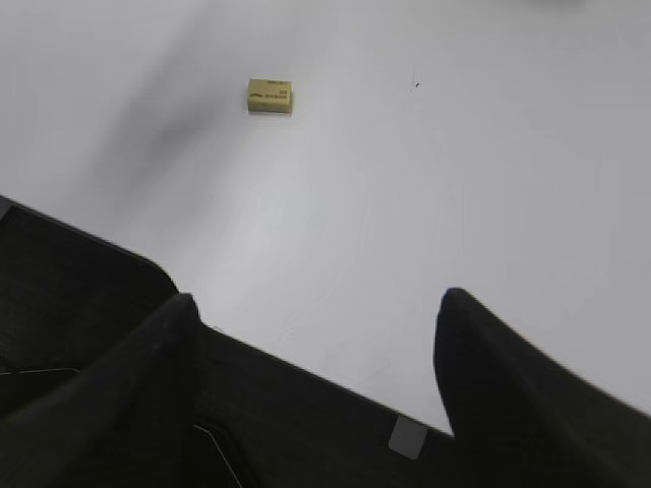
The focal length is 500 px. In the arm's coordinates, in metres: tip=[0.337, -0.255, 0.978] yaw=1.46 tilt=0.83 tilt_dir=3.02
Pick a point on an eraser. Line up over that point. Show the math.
Eraser: at (270, 96)
Going straight down, the gripper lands at: (311, 423)
Error right in the image ~ -0.032 m
Error up in the image ~ 0.207 m
Image right, in the arm's axes = (cos(yaw), sin(yaw)) = (cos(1.46), sin(1.46)) = (0.111, 0.994)
Image up, in the arm's axes = (-sin(yaw), cos(yaw)) = (-0.994, 0.111)
Move = error right * image right + error up * image up = -0.032 * (0.111, 0.994) + 0.207 * (-0.994, 0.111) = (-0.209, -0.009) m
Goal = tip + move = (0.337, -0.255) + (-0.209, -0.009) = (0.128, -0.264) m
Length of the move = sqrt((-0.209)**2 + (-0.009)**2) = 0.209 m
Lined up before the move (within 0.02 m)? 0.209 >= 0.02, so no
